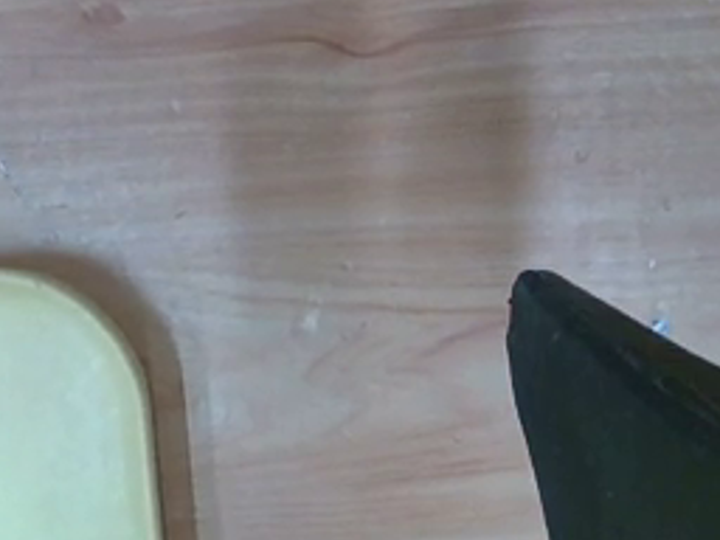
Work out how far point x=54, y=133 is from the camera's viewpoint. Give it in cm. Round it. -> 25 cm
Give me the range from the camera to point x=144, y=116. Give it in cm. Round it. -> 25 cm
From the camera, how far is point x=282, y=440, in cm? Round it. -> 26 cm
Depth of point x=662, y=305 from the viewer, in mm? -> 249 mm
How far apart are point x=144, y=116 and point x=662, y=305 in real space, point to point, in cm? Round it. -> 12 cm
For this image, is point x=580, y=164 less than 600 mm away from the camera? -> yes
